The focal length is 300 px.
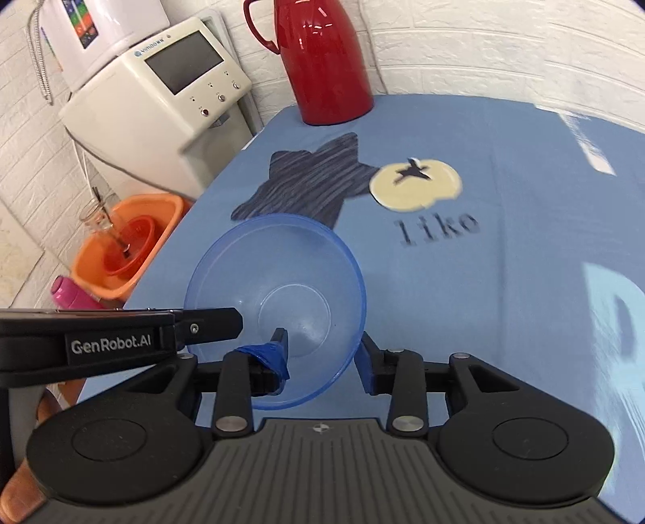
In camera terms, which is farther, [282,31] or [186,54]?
[186,54]

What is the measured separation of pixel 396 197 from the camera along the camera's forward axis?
0.323 metres

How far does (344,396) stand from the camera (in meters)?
0.208

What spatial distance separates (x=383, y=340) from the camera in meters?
0.228

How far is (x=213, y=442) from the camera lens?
0.167ft

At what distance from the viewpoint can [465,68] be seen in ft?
1.348

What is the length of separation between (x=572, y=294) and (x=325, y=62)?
45.9cm

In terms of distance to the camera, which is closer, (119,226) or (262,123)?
(119,226)

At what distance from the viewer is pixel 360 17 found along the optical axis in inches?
15.74

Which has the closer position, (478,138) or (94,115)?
(478,138)

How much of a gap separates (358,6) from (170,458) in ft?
1.965

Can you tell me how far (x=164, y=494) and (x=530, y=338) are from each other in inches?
9.67

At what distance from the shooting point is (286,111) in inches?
22.47

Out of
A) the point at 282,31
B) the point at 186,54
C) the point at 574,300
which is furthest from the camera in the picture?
the point at 186,54

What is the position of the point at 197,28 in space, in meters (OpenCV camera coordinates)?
(-0.255, -0.482, 0.437)

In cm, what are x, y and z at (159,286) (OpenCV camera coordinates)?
(-20.4, 3.0, 33.9)

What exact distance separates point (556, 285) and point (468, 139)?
9.74 inches

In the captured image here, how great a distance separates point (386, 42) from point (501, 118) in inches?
9.57

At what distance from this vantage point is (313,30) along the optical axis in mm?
365

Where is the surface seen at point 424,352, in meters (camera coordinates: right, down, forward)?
(0.078, 0.068, 0.212)

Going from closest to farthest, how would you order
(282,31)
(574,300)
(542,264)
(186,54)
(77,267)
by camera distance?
1. (574,300)
2. (542,264)
3. (282,31)
4. (186,54)
5. (77,267)

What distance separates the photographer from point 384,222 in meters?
0.304

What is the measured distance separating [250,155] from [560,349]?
50.3 cm
